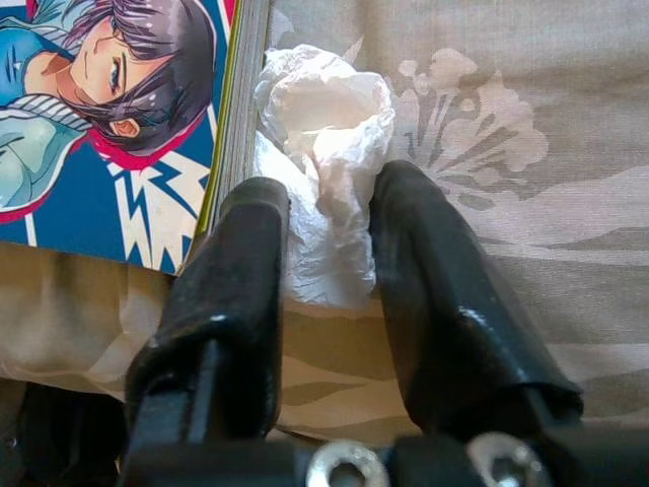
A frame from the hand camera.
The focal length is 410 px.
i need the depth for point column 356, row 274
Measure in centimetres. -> Maybe 10.4 cm.
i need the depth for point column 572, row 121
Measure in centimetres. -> Maybe 9.3 cm.
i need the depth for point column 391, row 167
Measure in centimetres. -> Maybe 10.7 cm.
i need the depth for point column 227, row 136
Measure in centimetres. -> Maybe 10.4 cm.
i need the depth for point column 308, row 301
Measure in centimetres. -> Maybe 11.3 cm.
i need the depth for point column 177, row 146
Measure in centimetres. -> Maybe 10.7 cm.
